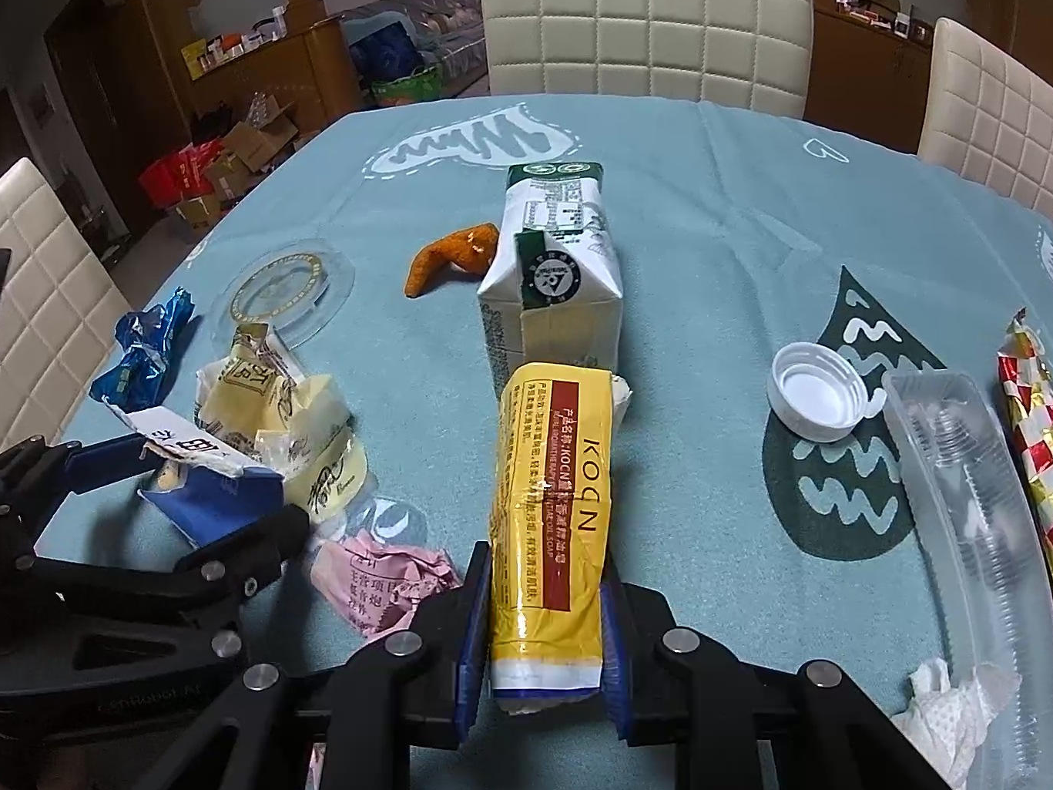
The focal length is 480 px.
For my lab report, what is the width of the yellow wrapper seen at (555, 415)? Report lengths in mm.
25 mm

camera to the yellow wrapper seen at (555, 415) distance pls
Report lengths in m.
0.114 m

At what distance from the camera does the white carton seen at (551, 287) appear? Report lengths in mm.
116 mm

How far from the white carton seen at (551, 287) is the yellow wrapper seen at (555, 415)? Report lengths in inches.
1.3 in

